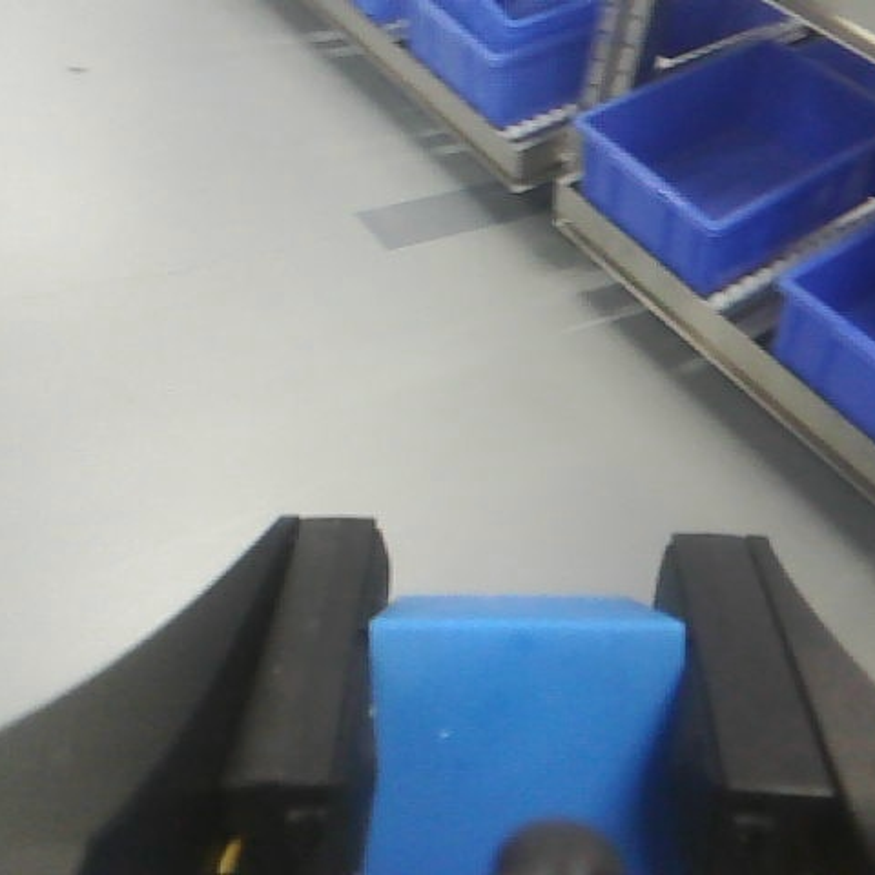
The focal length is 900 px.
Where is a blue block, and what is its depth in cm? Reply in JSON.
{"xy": [525, 730], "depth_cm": 10.7}
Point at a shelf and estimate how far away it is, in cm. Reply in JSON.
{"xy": [793, 392], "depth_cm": 139.1}
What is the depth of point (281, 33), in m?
2.303
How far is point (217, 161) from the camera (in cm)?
189.2
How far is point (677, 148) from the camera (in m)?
1.704
